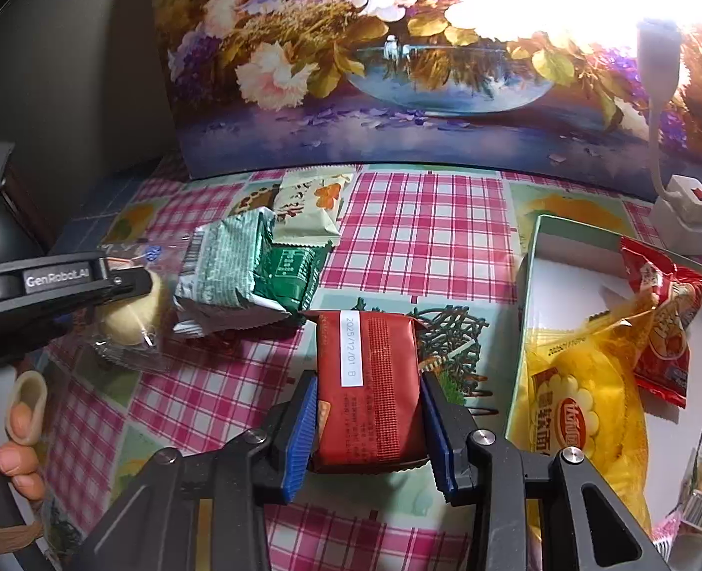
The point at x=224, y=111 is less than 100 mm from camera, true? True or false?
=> False.
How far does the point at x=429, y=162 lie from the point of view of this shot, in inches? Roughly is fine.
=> Approx. 10 in.
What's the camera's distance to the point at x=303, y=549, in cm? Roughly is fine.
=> Approx. 11 cm.
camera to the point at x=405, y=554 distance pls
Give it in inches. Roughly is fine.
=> Approx. 4 in.
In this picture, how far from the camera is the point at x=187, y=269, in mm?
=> Approx. 160 mm.
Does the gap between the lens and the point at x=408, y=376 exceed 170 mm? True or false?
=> False.
